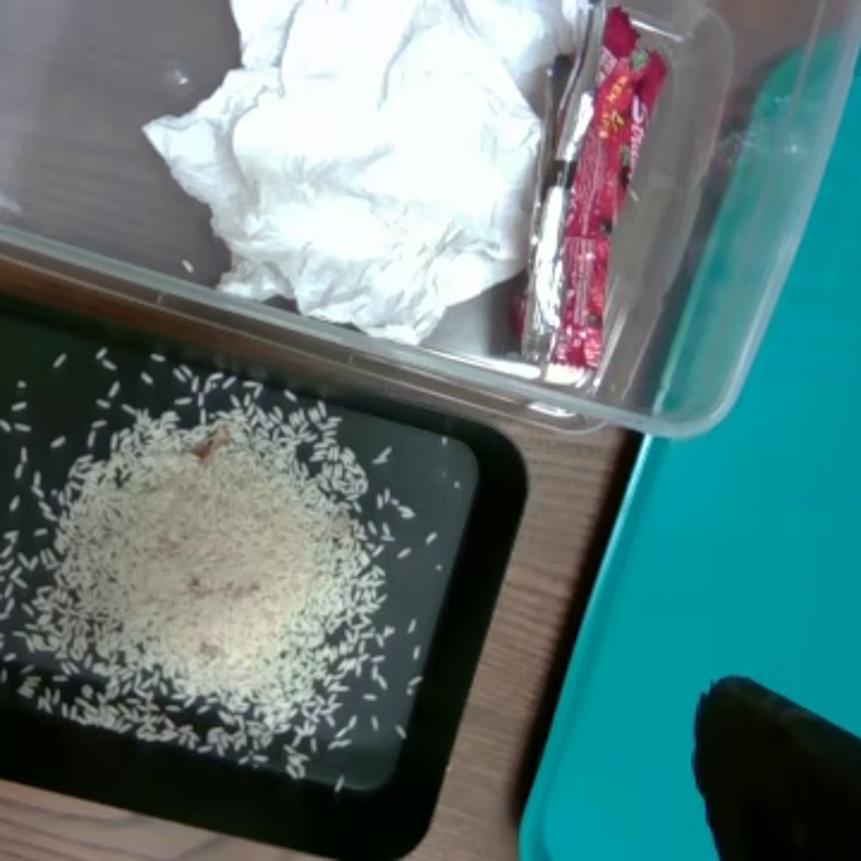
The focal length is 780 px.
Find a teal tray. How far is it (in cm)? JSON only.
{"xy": [850, 558], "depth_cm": 34.9}
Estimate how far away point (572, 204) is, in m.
0.29
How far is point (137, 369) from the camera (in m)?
0.33
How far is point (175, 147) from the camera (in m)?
0.32
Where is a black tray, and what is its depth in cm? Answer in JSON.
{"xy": [10, 350], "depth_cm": 33.1}
